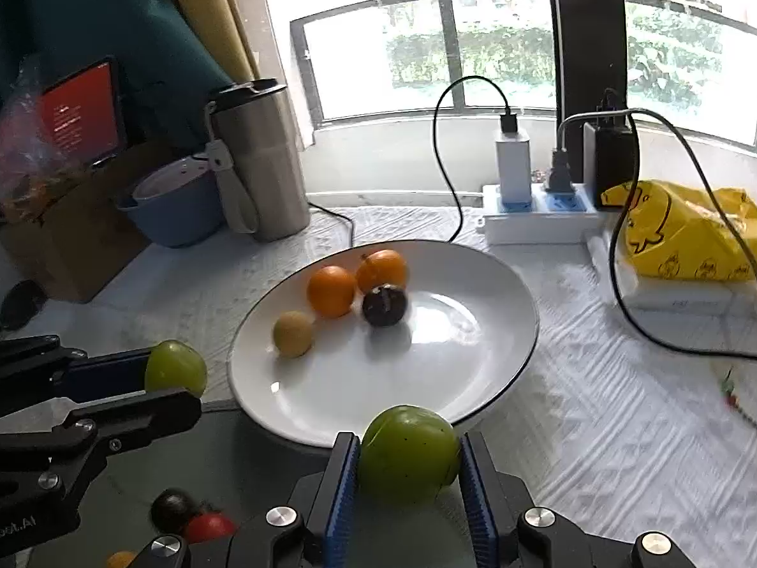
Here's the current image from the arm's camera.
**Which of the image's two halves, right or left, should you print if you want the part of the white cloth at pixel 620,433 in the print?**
right

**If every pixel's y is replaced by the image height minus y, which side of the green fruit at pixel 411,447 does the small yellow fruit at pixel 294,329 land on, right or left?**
left

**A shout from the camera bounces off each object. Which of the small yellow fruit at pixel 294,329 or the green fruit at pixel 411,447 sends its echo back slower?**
the small yellow fruit

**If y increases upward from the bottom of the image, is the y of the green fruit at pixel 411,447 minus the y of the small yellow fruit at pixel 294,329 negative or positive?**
negative

